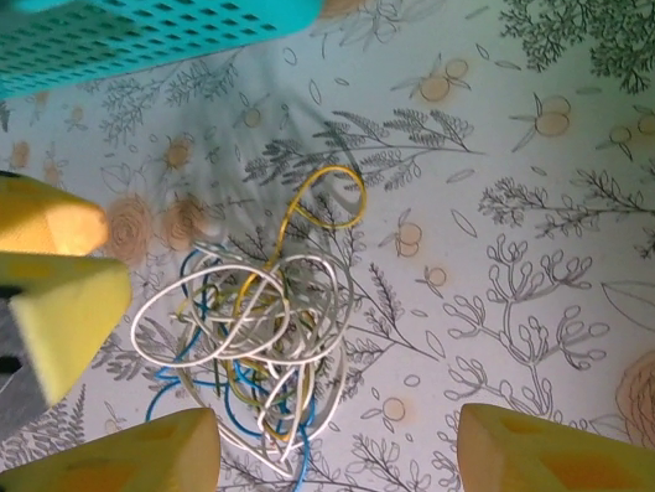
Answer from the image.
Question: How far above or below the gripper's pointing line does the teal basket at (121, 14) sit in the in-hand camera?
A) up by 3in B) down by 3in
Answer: A) up by 3in

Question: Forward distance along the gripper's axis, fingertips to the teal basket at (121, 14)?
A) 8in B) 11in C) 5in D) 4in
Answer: C) 5in

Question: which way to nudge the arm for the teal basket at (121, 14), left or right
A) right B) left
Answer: B) left

